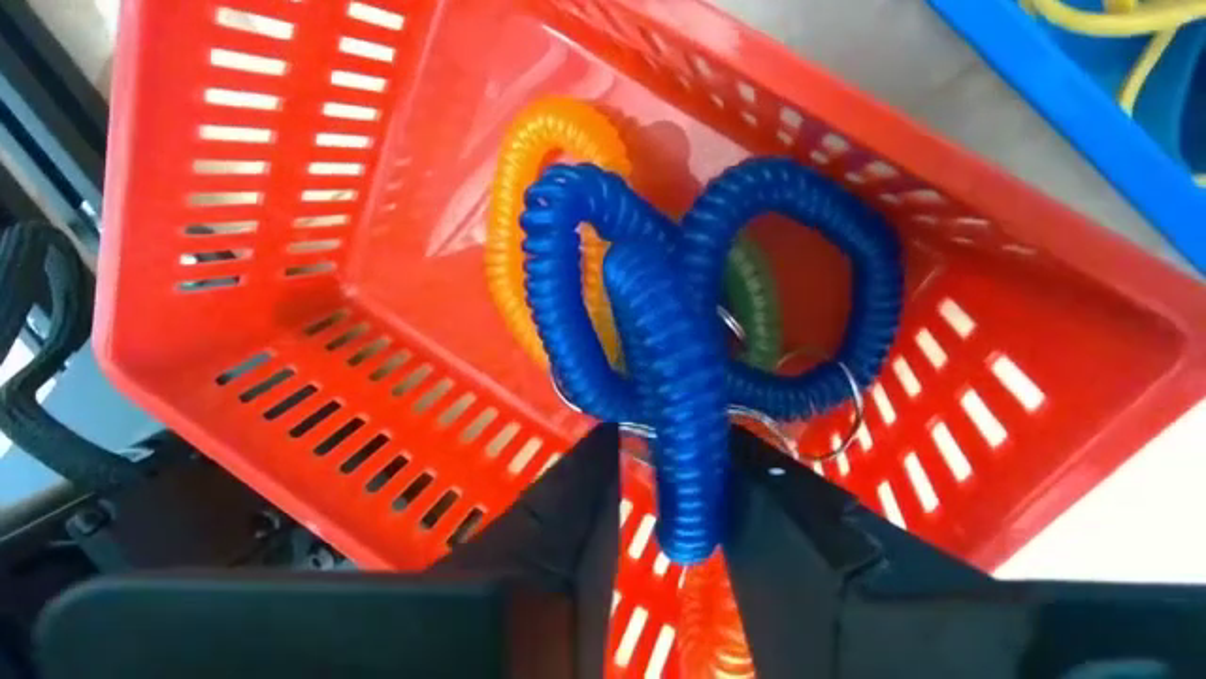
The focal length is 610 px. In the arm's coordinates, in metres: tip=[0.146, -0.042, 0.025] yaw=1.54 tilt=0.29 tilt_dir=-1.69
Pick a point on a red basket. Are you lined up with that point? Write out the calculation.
Red basket: at (285, 248)
Spot straight below the gripper: (664, 452)
Gap right in the picture: about -0.098 m
Gap up in the picture: about 0.029 m
Picture right, in the arm's axes = (cos(yaw), sin(yaw)) = (cos(1.54), sin(1.54)) = (0.031, 1.000)
Picture up, in the arm's axes = (-sin(yaw), cos(yaw)) = (-1.000, 0.031)
Move = gap right * picture right + gap up * picture up = -0.098 * (0.031, 1.000) + 0.029 * (-1.000, 0.031) = (-0.032, -0.097) m
Target = tip + move = (0.146, -0.042) + (-0.032, -0.097) = (0.114, -0.139) m
Distance to move = sqrt((-0.032)^2 + (-0.097)^2) = 0.102 m
Lined up (within 0.02 m)? 0.102 >= 0.02, so no
